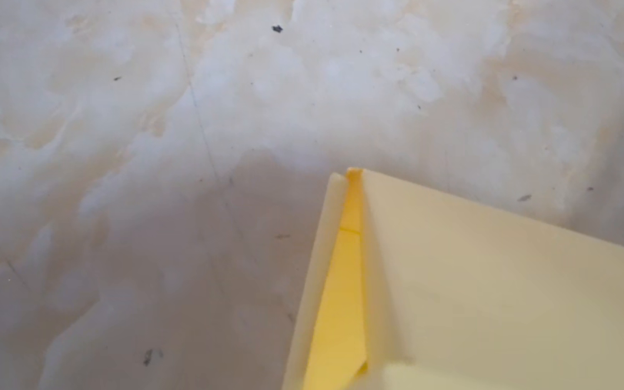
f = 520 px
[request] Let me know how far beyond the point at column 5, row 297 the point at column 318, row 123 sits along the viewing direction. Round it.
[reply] 4 cm.
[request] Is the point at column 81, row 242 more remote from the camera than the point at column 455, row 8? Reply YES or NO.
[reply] NO.
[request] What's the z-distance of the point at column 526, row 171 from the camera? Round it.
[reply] 22 cm.
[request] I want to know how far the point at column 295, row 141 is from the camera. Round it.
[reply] 21 cm.
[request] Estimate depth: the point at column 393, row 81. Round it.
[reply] 22 cm.
